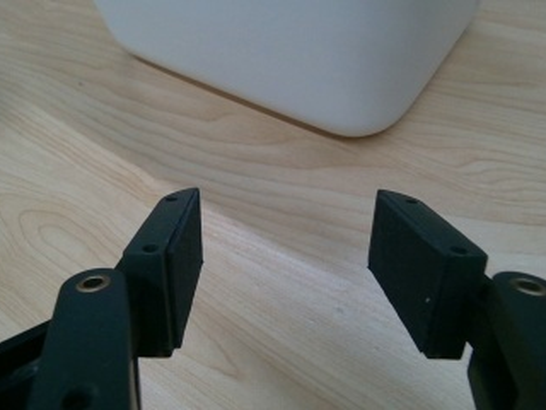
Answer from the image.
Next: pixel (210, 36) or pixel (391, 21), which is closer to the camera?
Pixel (391, 21).
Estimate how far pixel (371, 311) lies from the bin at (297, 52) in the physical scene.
12.9 centimeters.
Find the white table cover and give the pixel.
Not visible.
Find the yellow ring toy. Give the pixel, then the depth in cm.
Not in view.
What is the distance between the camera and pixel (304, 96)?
20.6 centimeters.
